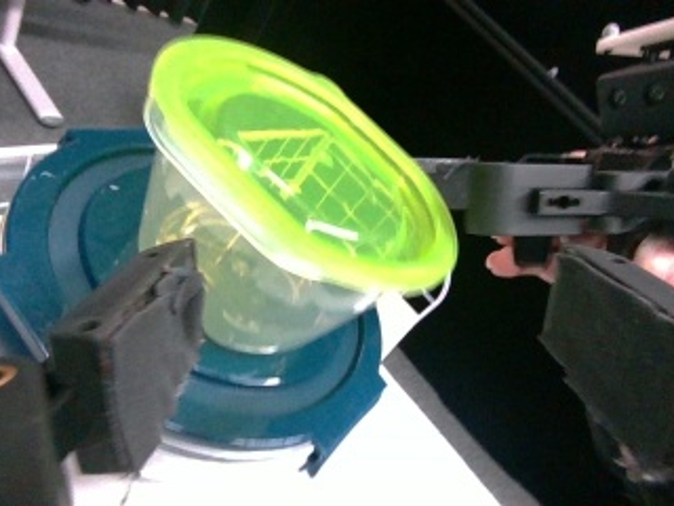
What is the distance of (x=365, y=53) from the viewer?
1.248 metres

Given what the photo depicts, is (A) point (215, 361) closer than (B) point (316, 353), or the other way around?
(A) point (215, 361)

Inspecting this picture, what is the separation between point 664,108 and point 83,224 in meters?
0.242

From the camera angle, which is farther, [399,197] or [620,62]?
[620,62]

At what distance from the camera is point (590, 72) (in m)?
0.999

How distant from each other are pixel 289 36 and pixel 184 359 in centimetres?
144.6

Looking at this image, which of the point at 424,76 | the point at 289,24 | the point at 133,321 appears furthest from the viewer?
the point at 289,24

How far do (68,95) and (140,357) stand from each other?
179.9 cm

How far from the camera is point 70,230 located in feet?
0.480

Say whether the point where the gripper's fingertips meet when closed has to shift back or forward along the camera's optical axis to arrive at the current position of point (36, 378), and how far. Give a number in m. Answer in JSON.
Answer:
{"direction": "back", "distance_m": 0.051}

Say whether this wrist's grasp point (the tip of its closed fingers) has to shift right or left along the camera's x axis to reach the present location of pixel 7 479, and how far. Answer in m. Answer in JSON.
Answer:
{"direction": "left", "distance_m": 0.044}

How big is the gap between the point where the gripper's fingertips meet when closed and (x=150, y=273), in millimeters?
53

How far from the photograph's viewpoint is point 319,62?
4.357ft

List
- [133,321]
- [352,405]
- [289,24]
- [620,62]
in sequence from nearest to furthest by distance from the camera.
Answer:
[133,321], [352,405], [620,62], [289,24]

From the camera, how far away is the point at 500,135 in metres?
1.111

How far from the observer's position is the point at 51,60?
5.271 ft

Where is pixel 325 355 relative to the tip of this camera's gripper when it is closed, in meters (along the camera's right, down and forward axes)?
(-0.013, 0.032, 0.064)

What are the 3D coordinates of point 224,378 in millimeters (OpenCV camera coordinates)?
(-36, 40, 146)

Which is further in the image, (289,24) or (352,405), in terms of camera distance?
(289,24)

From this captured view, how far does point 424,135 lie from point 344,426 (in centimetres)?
112.8

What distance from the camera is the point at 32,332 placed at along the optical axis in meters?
0.119

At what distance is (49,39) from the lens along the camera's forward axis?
1687mm

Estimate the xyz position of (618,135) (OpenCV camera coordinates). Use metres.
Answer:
(0.142, -0.059, 0.230)

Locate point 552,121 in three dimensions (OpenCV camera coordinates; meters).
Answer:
(0.493, -0.301, 1.046)

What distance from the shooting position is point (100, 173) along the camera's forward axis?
6.68 inches

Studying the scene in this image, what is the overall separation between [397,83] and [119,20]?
1.583m

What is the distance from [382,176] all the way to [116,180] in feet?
0.332
